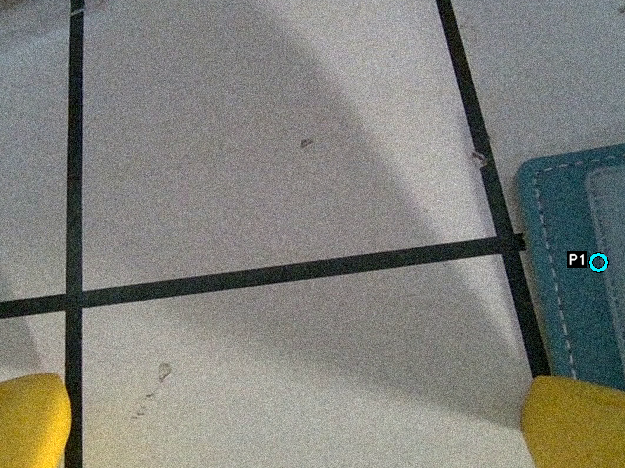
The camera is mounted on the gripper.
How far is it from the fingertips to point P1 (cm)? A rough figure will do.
7 cm
